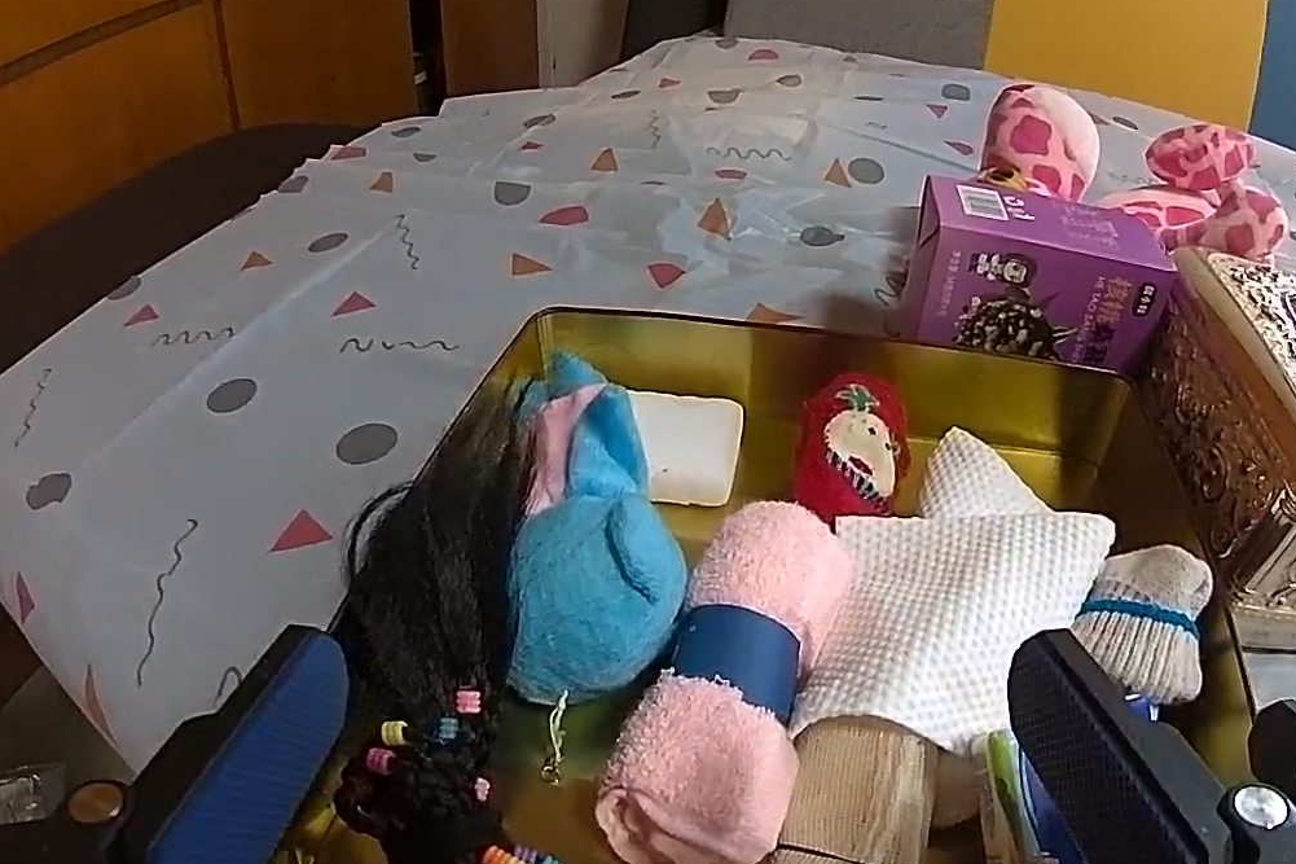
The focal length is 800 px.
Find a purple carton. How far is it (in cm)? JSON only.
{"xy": [1040, 285], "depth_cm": 32.2}
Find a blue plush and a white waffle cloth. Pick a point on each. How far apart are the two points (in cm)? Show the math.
Blue plush: pixel (587, 596), depth ~ 21.0 cm
White waffle cloth: pixel (956, 609), depth ~ 22.8 cm
Gap across the image ~ 11.0 cm
Depth gap = 22.8 - 21.0 = 1.8 cm
Distance = sqrt(gap across the image**2 + depth gap**2) = sqrt(11.0**2 + 1.8**2) = 11.1 cm
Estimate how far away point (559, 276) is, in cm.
48.5
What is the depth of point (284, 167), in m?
0.668
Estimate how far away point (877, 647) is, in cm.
22.7
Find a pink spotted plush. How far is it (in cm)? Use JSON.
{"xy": [1189, 181], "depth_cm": 39.8}
